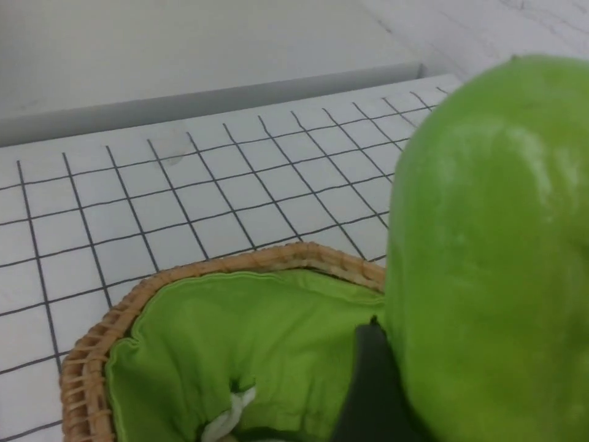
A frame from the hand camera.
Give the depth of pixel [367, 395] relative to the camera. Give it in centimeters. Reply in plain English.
The distance between the lens and pixel [367, 395] is 9.0 centimeters.
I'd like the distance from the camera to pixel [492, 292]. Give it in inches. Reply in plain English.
From where the picture was taken, pixel [492, 292] is about 3.5 inches away.
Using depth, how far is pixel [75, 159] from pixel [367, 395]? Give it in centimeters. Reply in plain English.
Between pixel [75, 159] and pixel [367, 395], the distance is 50.6 centimeters.
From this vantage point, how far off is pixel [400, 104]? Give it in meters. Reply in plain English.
The camera sees pixel [400, 104] at a depth of 0.666 meters.
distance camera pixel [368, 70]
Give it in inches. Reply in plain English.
Pixel [368, 70] sits 29.0 inches from the camera.
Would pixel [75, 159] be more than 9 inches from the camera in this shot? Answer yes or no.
Yes.
